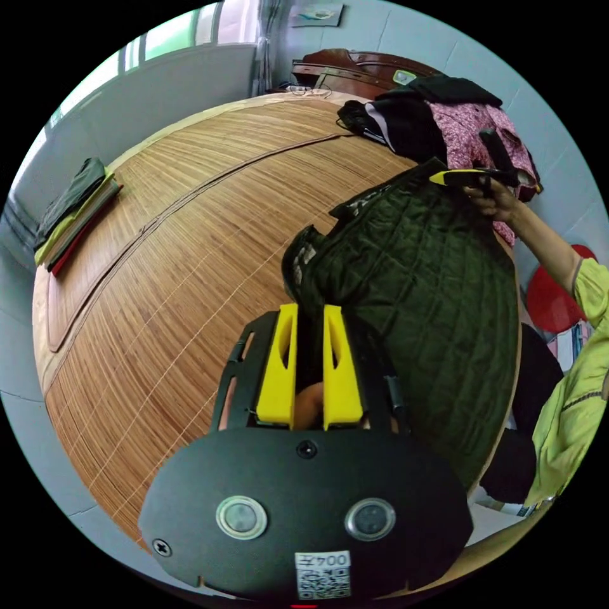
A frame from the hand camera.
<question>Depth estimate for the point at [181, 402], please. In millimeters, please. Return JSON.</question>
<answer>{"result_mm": 139}</answer>
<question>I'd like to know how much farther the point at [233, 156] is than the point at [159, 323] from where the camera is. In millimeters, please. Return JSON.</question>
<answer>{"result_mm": 111}</answer>
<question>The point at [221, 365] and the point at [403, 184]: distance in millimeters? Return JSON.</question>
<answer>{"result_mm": 394}</answer>
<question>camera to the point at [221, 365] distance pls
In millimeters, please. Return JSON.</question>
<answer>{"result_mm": 156}</answer>
